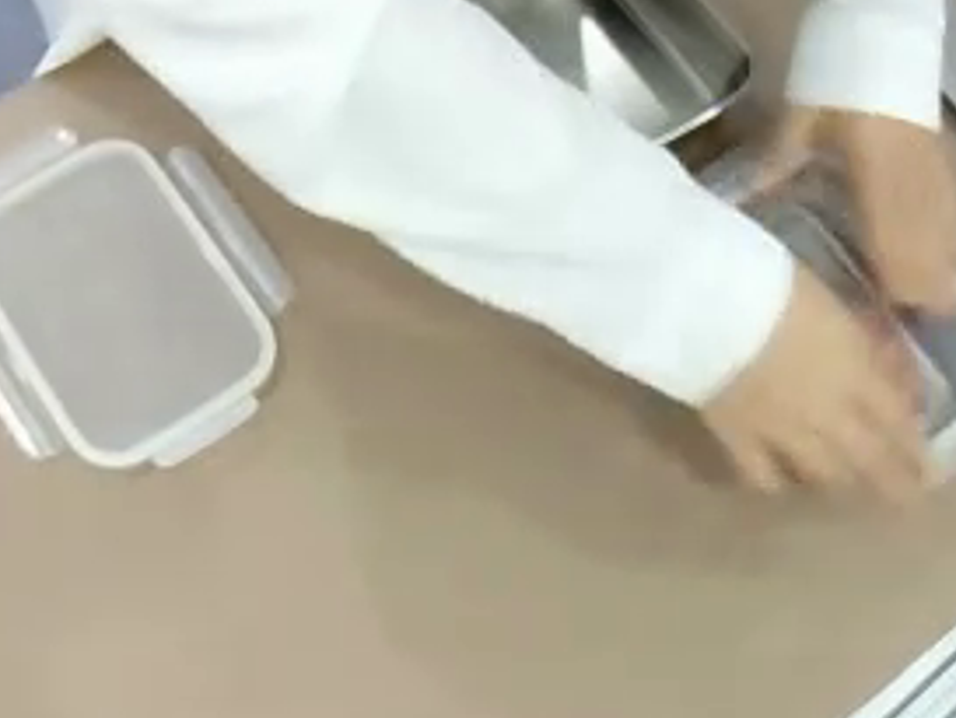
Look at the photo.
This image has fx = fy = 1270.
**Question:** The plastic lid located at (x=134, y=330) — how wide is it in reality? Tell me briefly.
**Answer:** About 5.4 in across.

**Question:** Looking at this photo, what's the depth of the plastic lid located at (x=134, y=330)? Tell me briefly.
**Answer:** Somewhere near 27.3 in.

